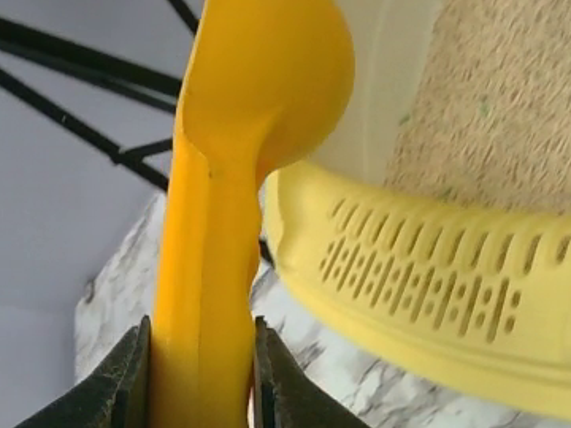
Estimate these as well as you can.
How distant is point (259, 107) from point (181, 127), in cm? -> about 2.0 cm
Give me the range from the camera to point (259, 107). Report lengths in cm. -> about 15.3 cm
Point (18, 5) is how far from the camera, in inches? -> about 20.7 in
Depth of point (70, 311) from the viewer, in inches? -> about 39.2 in
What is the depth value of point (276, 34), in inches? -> about 6.2 in
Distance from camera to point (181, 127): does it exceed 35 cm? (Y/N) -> N
